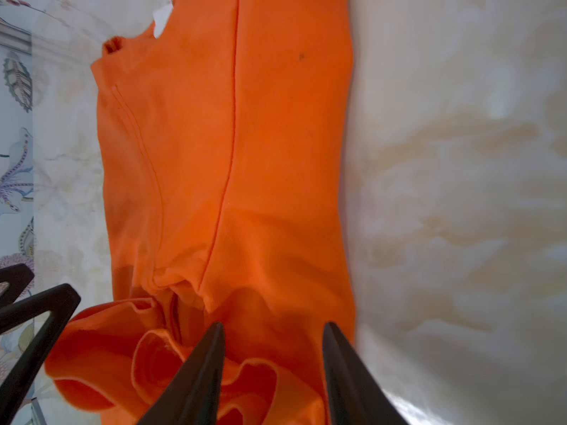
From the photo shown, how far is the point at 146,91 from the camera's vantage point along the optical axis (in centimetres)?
15.5

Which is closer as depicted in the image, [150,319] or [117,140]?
[150,319]

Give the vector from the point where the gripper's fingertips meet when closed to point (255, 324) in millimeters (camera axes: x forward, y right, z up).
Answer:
(21, -11, -3)

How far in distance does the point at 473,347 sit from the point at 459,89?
0.085m

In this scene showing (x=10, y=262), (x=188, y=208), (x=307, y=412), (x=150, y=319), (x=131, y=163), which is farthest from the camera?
(x=10, y=262)

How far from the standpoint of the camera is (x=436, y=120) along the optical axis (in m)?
0.090

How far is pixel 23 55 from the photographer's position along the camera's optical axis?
17.17 inches

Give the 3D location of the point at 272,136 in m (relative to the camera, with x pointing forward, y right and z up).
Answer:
(0.105, -0.005, 0.031)

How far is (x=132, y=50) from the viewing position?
166 millimetres

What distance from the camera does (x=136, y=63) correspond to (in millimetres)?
161

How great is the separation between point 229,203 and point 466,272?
0.097 m

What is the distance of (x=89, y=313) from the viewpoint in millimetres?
156

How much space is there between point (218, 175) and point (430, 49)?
0.101 metres

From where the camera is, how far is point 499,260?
0.269ft

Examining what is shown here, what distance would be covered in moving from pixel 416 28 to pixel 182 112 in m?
0.119

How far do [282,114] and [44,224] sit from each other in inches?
21.42

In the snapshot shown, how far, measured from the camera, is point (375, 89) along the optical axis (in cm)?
10.2

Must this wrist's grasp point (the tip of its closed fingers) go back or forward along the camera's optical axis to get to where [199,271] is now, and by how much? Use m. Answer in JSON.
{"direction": "forward", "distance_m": 0.027}

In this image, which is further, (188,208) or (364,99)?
(188,208)

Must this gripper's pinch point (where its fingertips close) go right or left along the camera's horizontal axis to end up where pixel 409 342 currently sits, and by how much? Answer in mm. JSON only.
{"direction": "right", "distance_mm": 53}

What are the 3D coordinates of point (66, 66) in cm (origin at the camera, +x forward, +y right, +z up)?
(33.5, -32.3, 20.2)

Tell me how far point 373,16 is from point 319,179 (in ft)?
0.226

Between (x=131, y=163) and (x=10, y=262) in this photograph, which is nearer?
(x=131, y=163)

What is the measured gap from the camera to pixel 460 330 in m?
0.088

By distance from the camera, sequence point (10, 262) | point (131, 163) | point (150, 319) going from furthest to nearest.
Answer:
1. point (10, 262)
2. point (131, 163)
3. point (150, 319)

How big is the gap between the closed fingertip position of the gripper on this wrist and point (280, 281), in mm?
22

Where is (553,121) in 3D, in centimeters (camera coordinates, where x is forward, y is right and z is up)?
(7.4, 8.1, 2.6)
